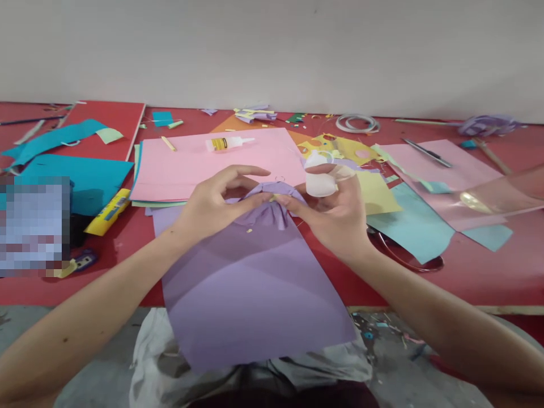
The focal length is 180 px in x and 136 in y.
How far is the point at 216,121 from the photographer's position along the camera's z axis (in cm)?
40.7

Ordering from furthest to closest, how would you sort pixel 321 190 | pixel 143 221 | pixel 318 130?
pixel 318 130
pixel 143 221
pixel 321 190

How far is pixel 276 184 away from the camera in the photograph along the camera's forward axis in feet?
0.689

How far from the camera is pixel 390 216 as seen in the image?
0.333 m

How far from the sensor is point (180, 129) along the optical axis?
374 mm

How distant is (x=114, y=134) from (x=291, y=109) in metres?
0.417

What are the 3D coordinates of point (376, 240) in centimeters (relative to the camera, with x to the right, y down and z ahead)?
(15.0, 7.1, 29.9)

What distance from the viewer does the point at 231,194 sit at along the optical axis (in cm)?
24.4

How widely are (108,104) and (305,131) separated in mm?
475

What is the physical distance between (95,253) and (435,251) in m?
0.486

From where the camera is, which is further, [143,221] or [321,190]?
[143,221]

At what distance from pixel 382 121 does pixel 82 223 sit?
2.326ft

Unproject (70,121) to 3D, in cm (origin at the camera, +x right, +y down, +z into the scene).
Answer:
(-42.4, -23.4, 30.2)

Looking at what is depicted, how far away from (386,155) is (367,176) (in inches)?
5.56

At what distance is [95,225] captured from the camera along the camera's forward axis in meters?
0.210

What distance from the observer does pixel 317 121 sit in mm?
473

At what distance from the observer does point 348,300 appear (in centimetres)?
25.4

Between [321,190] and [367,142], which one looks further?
[367,142]

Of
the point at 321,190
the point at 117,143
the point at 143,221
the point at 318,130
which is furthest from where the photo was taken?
the point at 318,130

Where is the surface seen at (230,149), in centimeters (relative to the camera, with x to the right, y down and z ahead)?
(-8.5, -15.0, 35.5)

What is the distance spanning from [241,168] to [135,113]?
0.399m

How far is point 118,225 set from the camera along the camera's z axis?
0.234 metres
